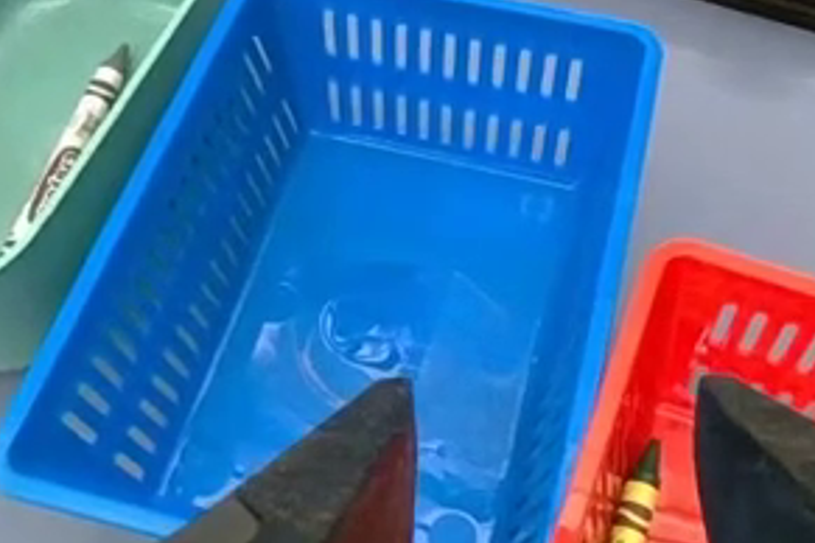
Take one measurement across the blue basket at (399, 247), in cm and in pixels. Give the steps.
True size ≈ 11.3 cm
Opposite edges: (119, 204), (607, 339)
Size in pixels = √((607 − 119)² + (339 − 204)²) = 506 px
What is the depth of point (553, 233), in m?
0.27
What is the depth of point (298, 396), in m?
0.24
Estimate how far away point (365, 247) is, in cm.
26.4
